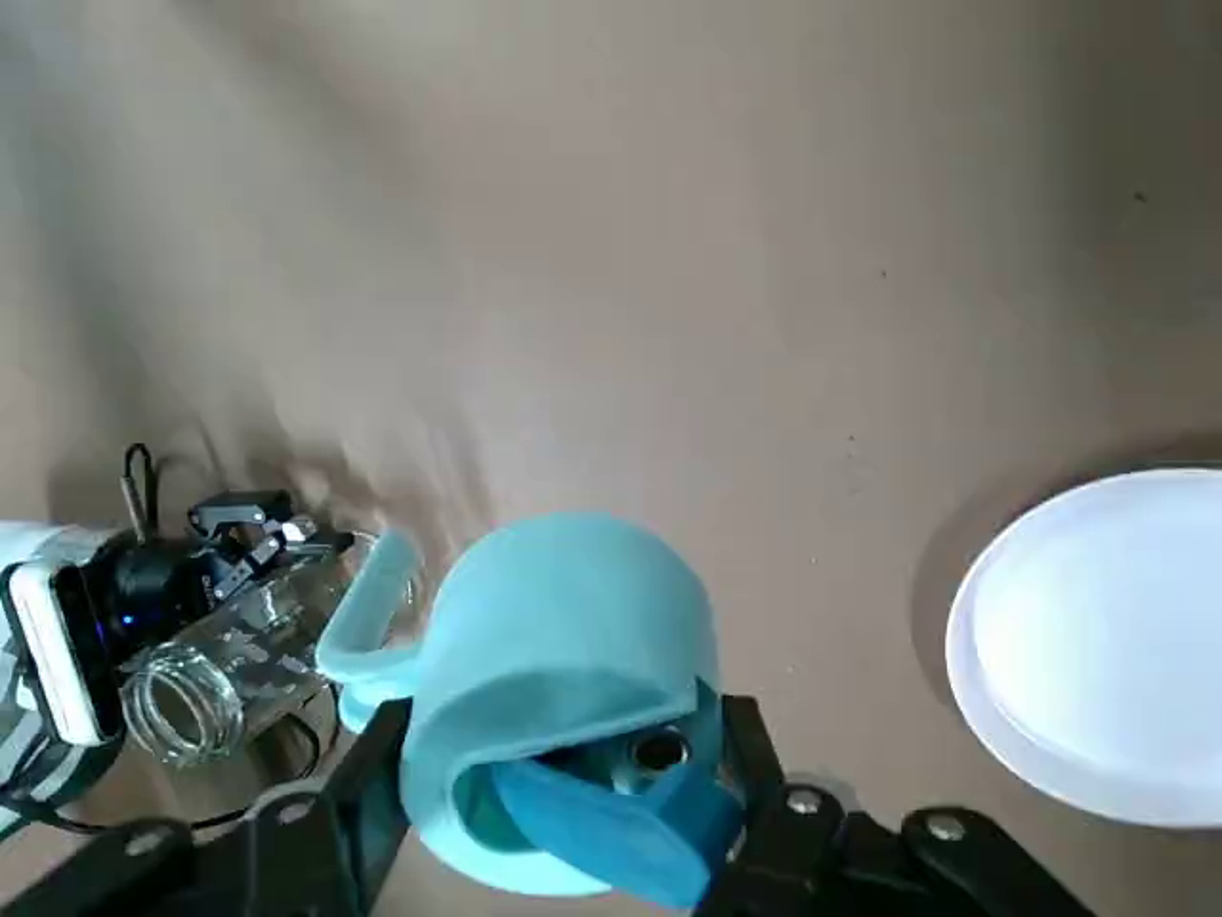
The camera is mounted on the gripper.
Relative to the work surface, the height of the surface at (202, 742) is 16 cm.
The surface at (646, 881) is 29 cm above the work surface.
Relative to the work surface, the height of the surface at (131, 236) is 0 cm.
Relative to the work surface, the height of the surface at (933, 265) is 0 cm.
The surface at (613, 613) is 26 cm above the work surface.
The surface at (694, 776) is 28 cm above the work surface.
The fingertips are 26 cm off the work surface.
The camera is 38 cm above the work surface.
